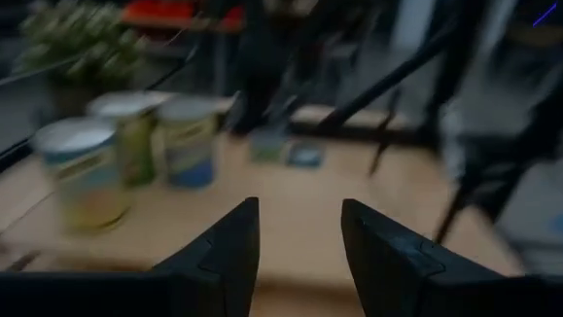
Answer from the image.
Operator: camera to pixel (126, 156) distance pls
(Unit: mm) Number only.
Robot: 363
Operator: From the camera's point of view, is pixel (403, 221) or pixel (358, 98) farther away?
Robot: pixel (358, 98)
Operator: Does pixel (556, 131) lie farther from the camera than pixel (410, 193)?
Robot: yes
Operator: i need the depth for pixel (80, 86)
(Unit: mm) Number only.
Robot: 481
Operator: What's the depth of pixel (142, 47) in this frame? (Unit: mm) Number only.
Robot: 550
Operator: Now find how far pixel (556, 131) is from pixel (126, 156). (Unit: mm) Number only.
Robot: 780
